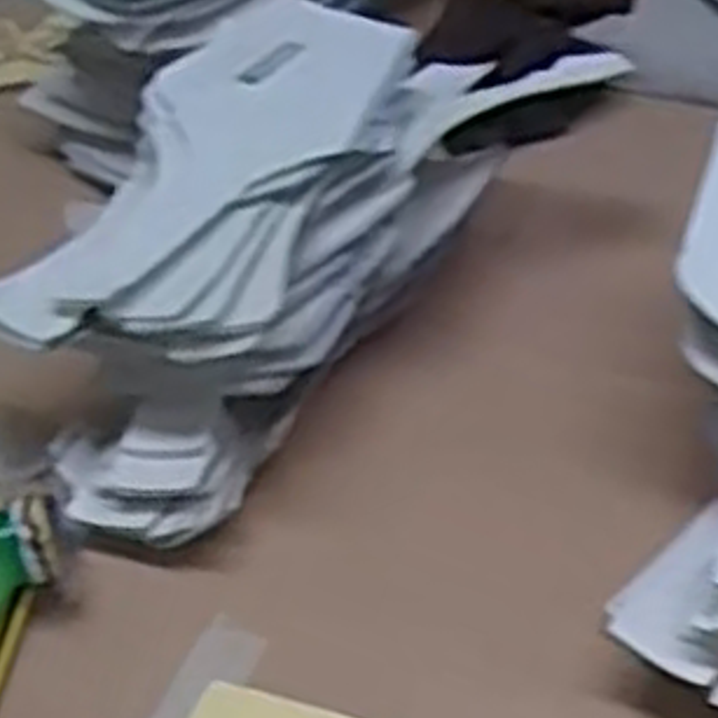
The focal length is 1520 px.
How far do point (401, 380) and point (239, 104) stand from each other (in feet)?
0.391

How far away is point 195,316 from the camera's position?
50.4 centimetres

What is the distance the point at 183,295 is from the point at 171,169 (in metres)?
0.069

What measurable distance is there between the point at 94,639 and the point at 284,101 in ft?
0.700

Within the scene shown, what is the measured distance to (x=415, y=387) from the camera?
0.581 meters

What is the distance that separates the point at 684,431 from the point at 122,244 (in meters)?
0.212

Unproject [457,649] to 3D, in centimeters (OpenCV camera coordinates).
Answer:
(3.3, 9.6, 49.7)

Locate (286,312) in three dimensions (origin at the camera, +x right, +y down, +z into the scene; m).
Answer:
(-0.025, -0.016, 0.529)

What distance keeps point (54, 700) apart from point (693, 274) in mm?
251

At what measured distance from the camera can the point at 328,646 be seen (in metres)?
0.506

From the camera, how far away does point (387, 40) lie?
60.7 cm

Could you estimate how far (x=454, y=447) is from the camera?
0.557m

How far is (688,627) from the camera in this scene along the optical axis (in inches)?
17.65

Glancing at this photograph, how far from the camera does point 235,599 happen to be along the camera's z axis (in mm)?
523

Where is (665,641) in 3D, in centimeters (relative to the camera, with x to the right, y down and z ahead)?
(9.3, 8.6, 45.1)

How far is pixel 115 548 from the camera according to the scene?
1.766 ft

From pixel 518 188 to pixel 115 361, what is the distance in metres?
0.209

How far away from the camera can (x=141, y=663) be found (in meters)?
0.506
